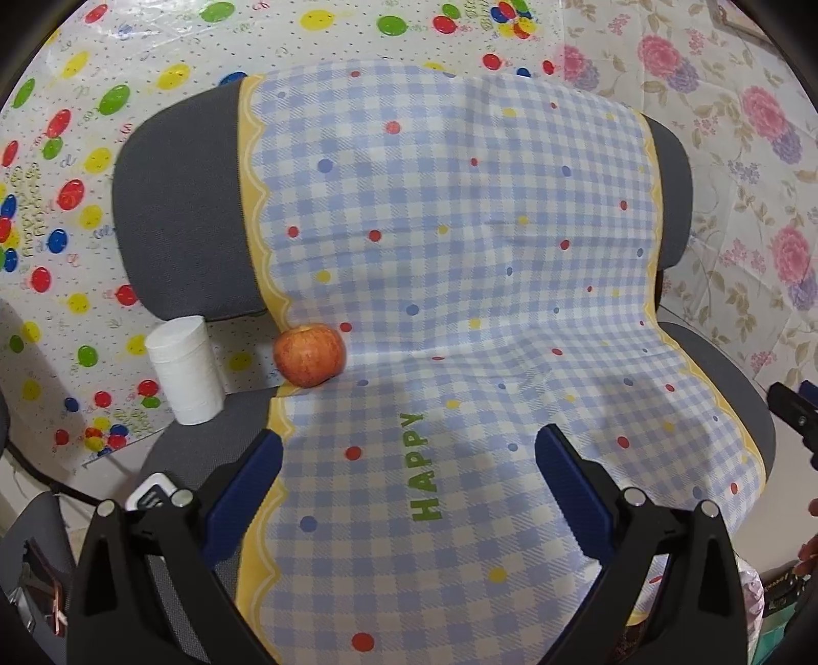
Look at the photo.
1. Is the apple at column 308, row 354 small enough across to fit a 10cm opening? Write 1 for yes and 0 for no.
1
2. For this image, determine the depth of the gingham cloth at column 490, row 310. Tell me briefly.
The depth is 40cm.
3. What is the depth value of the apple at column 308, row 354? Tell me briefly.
Estimated at 32cm.
